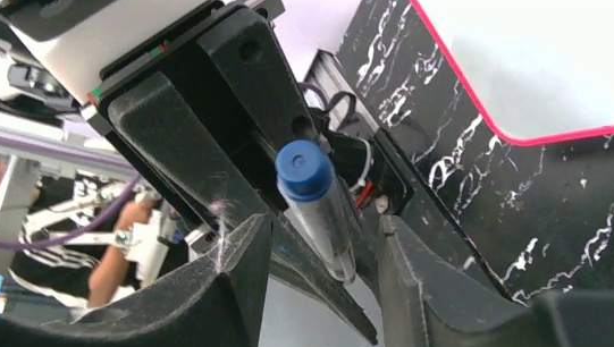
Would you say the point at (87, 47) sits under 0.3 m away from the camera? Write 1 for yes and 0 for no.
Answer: 1
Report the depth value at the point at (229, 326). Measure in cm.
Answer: About 9 cm
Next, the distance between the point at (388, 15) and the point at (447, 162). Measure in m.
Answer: About 0.27 m
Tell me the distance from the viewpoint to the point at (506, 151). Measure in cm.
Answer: About 39 cm
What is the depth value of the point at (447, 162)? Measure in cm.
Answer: About 45 cm
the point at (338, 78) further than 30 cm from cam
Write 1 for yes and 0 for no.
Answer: 1
